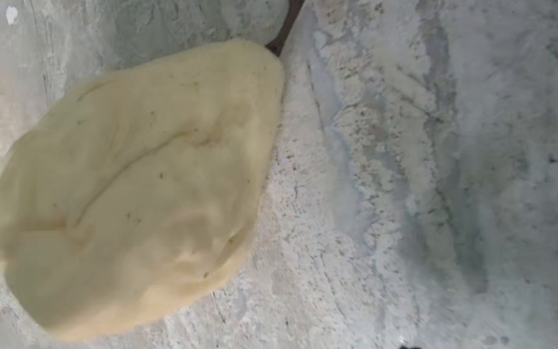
Taking depth into account, point [269, 335] and point [172, 295] are 58 millimeters apart.
Taking depth into account, point [435, 12] and point [46, 340] are 217 millimeters apart.
Taking depth into account, point [69, 194] and point [479, 316] are 107 millimeters apart.
The distance from the camera to point [435, 12] is 108 millimeters.
